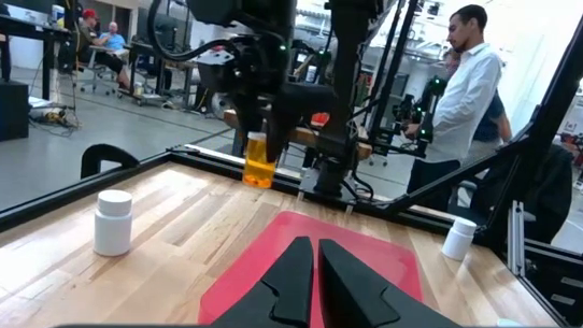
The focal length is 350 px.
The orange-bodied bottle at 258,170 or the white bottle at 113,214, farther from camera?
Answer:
The orange-bodied bottle lies farther out.
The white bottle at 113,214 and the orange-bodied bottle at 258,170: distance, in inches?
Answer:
approx 7.1 in
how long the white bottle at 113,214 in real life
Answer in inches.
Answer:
It comes to about 3.0 in.
